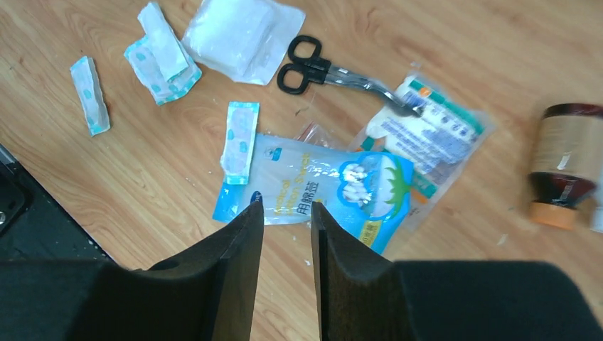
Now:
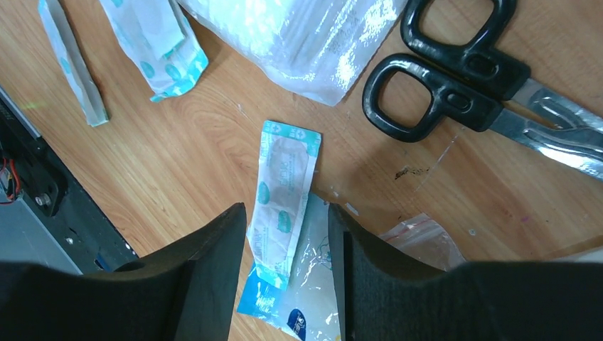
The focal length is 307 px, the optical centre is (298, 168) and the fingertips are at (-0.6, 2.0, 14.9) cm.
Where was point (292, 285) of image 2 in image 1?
[251, 179]
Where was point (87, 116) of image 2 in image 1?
[91, 128]
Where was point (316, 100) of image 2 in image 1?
[255, 87]
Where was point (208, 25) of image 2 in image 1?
[202, 61]
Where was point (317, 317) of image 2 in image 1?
[268, 187]
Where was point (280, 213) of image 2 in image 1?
[240, 143]
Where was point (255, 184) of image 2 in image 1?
[224, 134]
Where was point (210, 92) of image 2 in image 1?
[195, 96]
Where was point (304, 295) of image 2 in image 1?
[259, 179]
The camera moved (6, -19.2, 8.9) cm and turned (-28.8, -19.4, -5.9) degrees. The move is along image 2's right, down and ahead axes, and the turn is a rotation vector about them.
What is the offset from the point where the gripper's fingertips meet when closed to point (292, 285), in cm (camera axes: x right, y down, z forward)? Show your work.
In image 1: (251, 179)
Lens distortion: small
Corrected for the turn = (251, 179) rotated by (28.8, 19.4, 5.9) degrees = (367, 11)
Shift in y = 11 - 285 = -274 px
Pixels from centre = 11 - 168 = -157 px
Depth = (focal length * move down - pixels from centre * move ahead) / shift = (307 * (-19.2) - (-157) * 8.9) / (-274) = (-5894.4 - (-1397.3)) / (-274) = -4497.1 / (-274) = 16.4 cm
Right of the camera = (x - centre x) * depth / focal length = (292 - 298) * 16.4 / 307 = -0.3 cm
Down from the camera = (y - centre y) * depth / focal length = (285 - 168) * 16.4 / 307 = 6.3 cm
Offset = (right, down, depth) - fingertips = (-0.3, 6.3, 16.4) - (-0.6, 2.0, 14.9) = (0.3, 4.3, 1.5) cm
Would the fingertips close on that exact spot? no
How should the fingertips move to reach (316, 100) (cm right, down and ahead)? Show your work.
In image 1: (255, 87)
Lens distortion: small
Corrected for the turn = (255, 87) rotated by (28.8, 19.4, 5.9) degrees = (388, -129)
Shift in y = -129 - 100 = -229 px
Pixels from centre = -129 - 168 = -297 px
Depth = (focal length * move down - pixels from centre * move ahead) / shift = (307 * (-19.2) - (-297) * 8.9) / (-229) = (-5894.4 - (-2643.3)) / (-229) = -3251.1 / (-229) = 14.2 cm
Right of the camera = (x - centre x) * depth / focal length = (316 - 298) * 14.2 / 307 = 0.8 cm
Down from the camera = (y - centre y) * depth / focal length = (100 - 168) * 14.2 / 307 = -3.1 cm
Offset = (right, down, depth) - fingertips = (0.8, -3.1, 14.2) - (-0.6, 2.0, 14.9) = (1.4, -5.1, -0.7) cm
Would the fingertips close on that exact spot? no
